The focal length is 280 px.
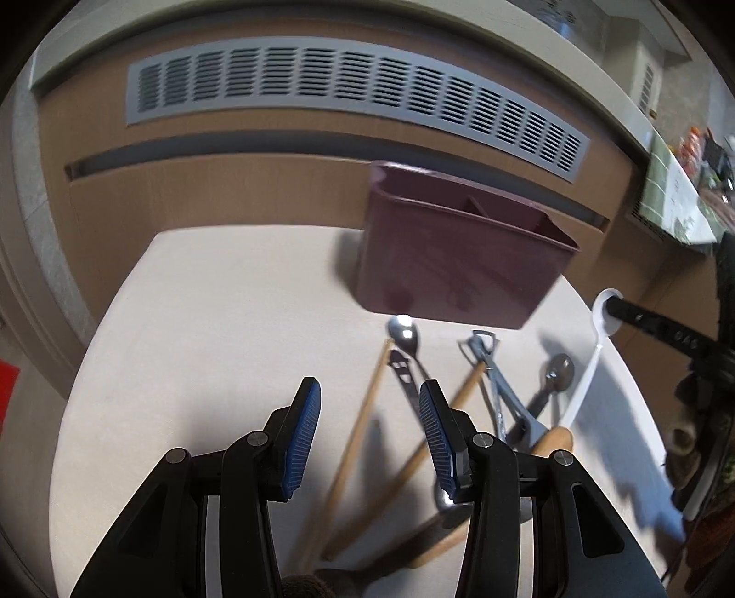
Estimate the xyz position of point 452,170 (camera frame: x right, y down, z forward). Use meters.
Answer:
(0.100, -0.167, 0.298)

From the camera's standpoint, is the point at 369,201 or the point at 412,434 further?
the point at 369,201

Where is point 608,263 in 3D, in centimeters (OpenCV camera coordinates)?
(50.5, -10.1, 43.0)

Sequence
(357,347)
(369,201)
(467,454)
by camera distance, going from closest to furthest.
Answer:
(467,454) < (369,201) < (357,347)

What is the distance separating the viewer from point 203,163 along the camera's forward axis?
0.797 feet

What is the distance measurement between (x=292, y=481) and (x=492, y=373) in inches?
7.48

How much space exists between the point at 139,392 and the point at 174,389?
31 millimetres

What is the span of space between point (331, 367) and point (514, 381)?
0.501ft

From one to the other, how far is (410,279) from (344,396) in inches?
3.96

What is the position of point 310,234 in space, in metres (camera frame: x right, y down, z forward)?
(-0.066, -0.087, 0.310)

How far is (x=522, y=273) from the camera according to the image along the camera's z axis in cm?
21.0

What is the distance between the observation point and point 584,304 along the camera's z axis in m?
0.338

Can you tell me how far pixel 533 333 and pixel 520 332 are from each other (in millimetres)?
20

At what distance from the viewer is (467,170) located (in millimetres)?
298

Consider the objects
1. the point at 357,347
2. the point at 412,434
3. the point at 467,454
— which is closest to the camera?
the point at 467,454

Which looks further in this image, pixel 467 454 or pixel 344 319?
pixel 344 319

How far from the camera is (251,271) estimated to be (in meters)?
0.251

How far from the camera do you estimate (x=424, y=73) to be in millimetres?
209

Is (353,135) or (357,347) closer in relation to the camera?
(357,347)

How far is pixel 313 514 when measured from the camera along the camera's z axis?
0.402 feet

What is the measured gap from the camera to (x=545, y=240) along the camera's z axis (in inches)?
7.28

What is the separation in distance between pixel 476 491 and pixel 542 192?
40.8 cm

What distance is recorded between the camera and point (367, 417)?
0.566 ft
